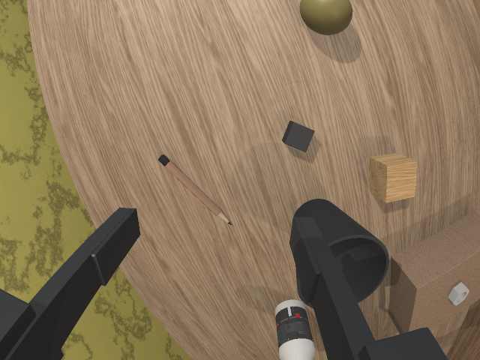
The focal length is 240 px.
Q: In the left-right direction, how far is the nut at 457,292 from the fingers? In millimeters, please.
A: right 336 mm
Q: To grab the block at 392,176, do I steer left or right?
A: right
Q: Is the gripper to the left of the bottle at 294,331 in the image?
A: yep
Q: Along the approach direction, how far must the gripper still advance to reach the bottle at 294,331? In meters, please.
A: 0.120 m
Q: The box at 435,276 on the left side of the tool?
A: nope
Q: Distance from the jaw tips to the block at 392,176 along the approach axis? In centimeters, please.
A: 14.3 cm
